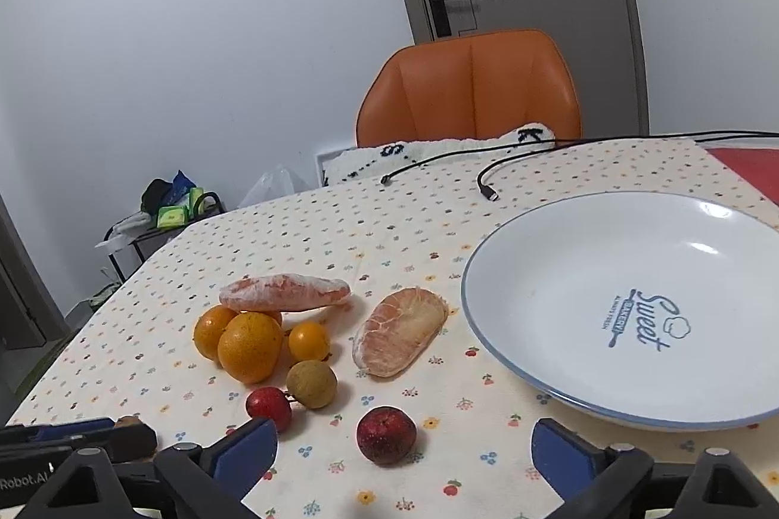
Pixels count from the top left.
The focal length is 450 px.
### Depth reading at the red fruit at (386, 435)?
7.3 inches.

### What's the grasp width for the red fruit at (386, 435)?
1.0 inches.

